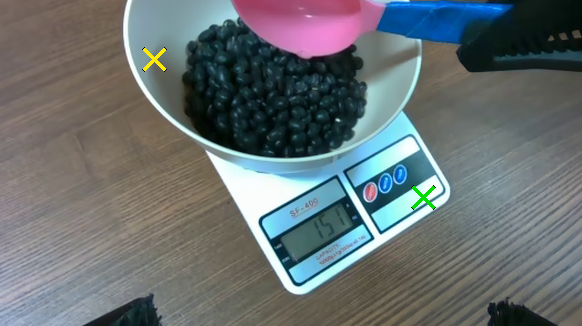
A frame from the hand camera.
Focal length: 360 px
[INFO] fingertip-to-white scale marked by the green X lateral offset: Right 0.070 m
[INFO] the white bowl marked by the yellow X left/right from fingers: Left 0.108 m
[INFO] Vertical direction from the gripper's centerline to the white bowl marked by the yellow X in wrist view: Up
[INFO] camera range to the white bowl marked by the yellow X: 0.216 m
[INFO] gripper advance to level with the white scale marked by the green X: 0.183 m
